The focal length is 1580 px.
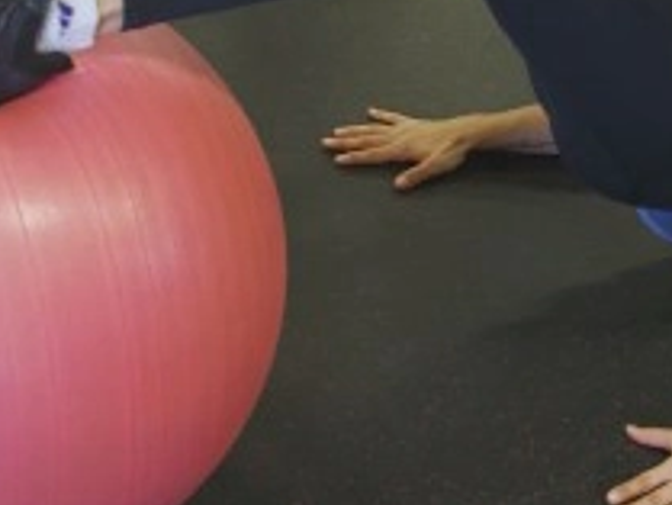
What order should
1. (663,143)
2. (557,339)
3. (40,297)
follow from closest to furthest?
(40,297) < (663,143) < (557,339)

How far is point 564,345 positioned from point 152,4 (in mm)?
700

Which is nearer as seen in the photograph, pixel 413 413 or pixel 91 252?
pixel 91 252

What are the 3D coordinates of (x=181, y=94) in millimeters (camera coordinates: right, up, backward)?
(-122, 127, -1301)

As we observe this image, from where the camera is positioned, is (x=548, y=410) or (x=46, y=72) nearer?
(x=46, y=72)

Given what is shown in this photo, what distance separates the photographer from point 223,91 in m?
1.36

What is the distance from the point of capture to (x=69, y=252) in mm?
1195

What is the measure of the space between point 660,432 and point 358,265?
1.38 feet

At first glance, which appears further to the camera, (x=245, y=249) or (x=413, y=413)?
(x=413, y=413)

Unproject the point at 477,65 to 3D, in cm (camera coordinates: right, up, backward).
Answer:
(19, 26, -217)

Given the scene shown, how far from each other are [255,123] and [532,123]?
356mm

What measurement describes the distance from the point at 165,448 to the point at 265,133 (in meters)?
0.80

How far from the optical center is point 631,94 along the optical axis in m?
1.42

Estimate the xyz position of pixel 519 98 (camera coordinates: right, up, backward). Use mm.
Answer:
(245, 207, -2121)

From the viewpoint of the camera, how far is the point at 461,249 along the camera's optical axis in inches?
73.9

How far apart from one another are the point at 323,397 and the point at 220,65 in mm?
634

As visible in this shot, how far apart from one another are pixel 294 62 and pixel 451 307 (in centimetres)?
52

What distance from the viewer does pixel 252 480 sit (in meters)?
1.61

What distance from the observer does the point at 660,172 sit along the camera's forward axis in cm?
150

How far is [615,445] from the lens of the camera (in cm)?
164

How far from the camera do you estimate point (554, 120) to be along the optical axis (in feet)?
4.98

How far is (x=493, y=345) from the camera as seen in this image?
5.77ft

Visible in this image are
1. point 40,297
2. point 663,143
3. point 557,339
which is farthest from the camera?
point 557,339
